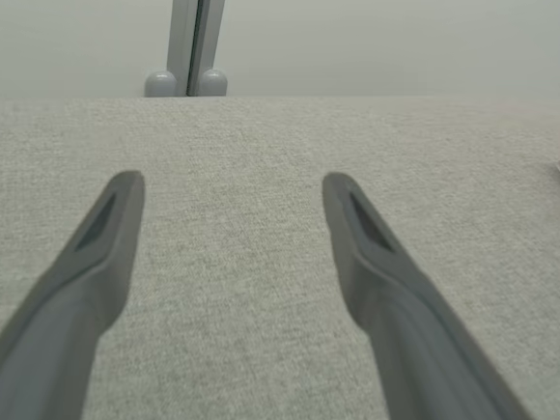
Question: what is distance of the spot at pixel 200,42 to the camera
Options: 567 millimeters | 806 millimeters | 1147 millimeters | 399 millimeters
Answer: 567 millimeters

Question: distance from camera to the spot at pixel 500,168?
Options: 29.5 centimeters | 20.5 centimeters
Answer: 29.5 centimeters

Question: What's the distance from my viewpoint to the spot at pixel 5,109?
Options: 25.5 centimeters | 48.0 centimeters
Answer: 25.5 centimeters

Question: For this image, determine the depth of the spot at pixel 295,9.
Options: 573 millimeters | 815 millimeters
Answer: 573 millimeters

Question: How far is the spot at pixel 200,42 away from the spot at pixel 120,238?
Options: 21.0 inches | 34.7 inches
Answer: 21.0 inches

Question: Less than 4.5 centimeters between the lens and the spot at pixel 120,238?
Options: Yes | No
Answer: No

